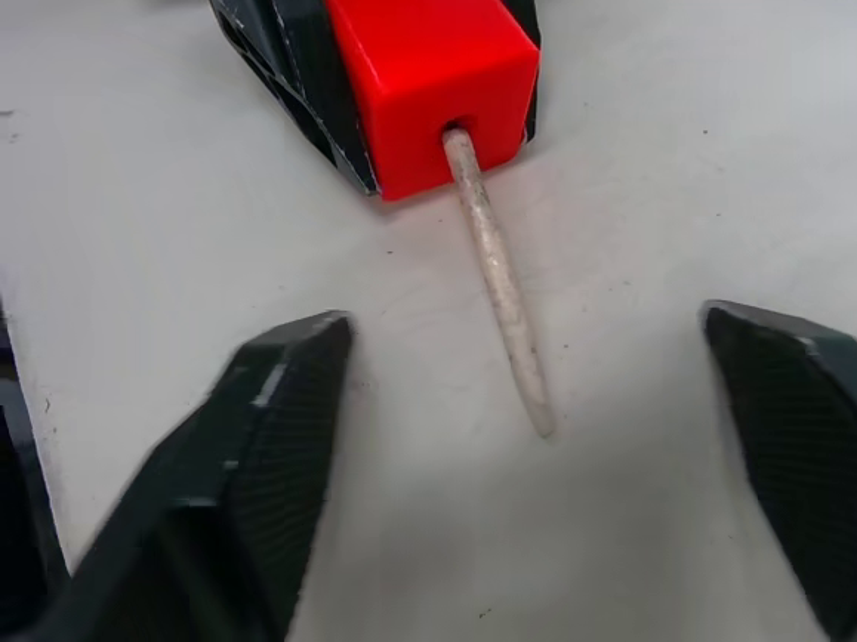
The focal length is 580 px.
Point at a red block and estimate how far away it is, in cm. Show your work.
Pixel: (435, 51)
Edge pixels: (354, 89), (527, 37)
Span in pixels = sqrt((527 - 354)**2 + (89 - 37)**2) = 181 px
True span ~ 3.0 cm
Distance from the camera = focal length * true span / span in pixels = 580 * 3.0 / 181 = 9.6 cm
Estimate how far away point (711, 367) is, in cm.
10.4
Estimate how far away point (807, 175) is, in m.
0.124
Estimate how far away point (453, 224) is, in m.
0.116
